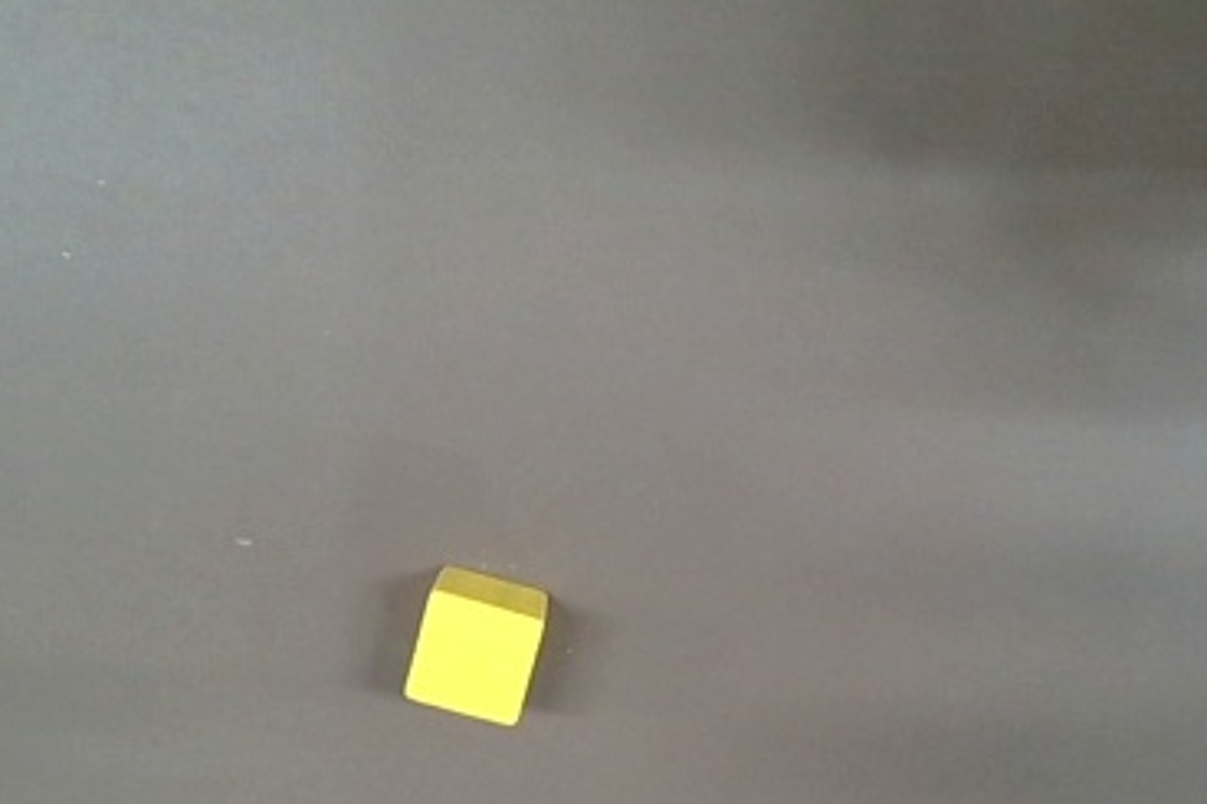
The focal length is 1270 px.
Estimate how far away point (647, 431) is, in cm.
56.1
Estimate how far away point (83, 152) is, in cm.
53.4
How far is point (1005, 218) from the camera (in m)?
0.54
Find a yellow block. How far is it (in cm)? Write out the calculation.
Position in the image: (480, 631)
Edges: (459, 714), (494, 580)
Size in the image = √((494 - 459)² + (714 - 580)²) = 138 px
Physical size ≈ 5.9 cm
Distance = focal length · physical size / size in the image = 1270 · 5.9 / 138 = 54.3 cm
